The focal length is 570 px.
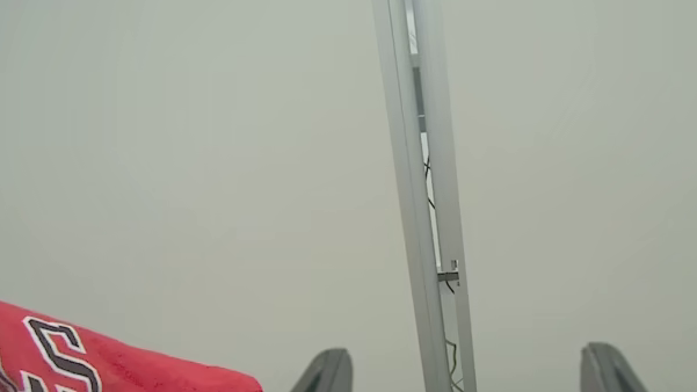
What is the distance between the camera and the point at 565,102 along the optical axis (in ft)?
2.160

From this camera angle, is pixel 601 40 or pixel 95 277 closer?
pixel 601 40

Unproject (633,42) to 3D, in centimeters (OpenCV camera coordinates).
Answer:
(31.5, -17.3, 63.3)

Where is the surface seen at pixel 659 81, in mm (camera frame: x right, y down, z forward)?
(346, -132, 626)

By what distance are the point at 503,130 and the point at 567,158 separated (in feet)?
0.269

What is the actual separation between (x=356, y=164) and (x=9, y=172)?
18.08 inches

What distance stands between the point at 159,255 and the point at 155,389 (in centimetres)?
53.8

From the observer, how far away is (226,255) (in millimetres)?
783

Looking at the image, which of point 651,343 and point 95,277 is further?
point 95,277

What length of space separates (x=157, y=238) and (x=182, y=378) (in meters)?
0.535

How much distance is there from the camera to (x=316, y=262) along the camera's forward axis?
2.472ft

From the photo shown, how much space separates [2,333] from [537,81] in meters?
0.577

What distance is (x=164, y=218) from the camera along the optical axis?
800 mm

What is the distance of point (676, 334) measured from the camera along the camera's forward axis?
62.9 centimetres

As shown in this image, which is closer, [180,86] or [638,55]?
[638,55]

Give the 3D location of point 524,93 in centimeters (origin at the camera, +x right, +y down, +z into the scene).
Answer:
(20.3, -11.9, 67.2)

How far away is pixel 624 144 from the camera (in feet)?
2.099

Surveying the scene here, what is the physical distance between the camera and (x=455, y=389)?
2.378ft

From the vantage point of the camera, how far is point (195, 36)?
768 mm

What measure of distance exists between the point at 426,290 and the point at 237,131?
30.1 centimetres

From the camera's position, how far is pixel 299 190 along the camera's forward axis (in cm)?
75.2
